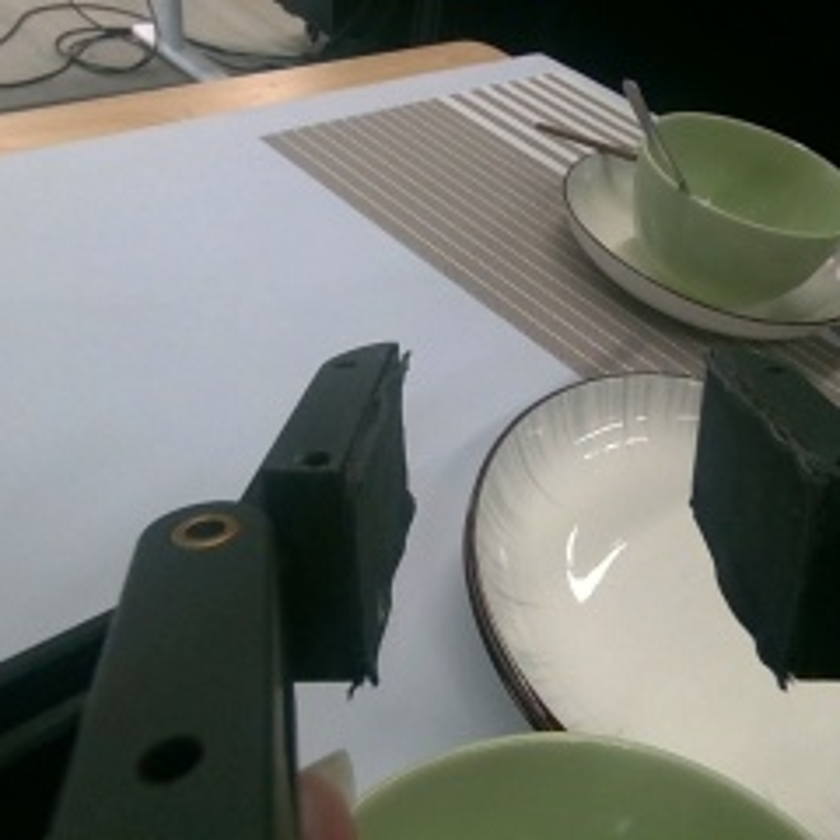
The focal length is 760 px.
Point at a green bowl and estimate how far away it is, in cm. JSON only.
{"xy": [544, 785], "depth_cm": 14.2}
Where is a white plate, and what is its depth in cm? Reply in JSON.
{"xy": [827, 299], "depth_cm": 41.1}
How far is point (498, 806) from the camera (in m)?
0.14
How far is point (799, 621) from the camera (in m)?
0.08
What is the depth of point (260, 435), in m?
0.29
